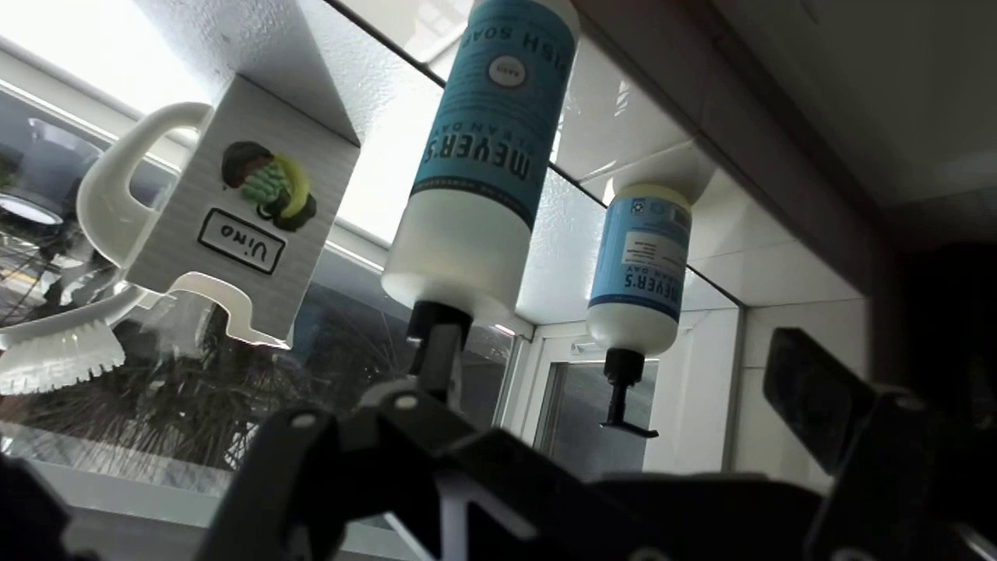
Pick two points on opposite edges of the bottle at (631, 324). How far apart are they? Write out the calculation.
Physical size ≈ 17.9 cm
Opposite edges: (612, 426), (658, 186)
Apparent size = √((658 - 612)² + (426 - 186)²) = 244 px
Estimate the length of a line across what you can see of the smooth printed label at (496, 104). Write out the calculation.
Physical size ≈ 5.8 cm
Opposite edges: (444, 89), (557, 122)
Apparent size = √((557 - 444)² + (122 - 89)²) = 118 px
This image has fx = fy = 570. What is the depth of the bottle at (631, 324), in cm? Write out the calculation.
Distance = focal length × physical size / apparent size = 570 × 17.9 / 244 = 41.8 cm
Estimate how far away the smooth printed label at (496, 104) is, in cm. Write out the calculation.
Distance = focal length × physical size / apparent size = 570 × 5.8 / 118 = 28.0 cm
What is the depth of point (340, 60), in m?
0.389
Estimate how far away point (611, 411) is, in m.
0.395
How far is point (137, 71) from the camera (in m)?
0.471
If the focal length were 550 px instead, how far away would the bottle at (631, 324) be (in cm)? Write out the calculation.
Distance = focal length × physical size / apparent size = 550 × 17.9 / 244 = 40.3 cm
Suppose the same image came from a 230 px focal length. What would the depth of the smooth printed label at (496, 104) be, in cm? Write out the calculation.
Distance = focal length × physical size / apparent size = 230 × 5.8 / 118 = 11.3 cm
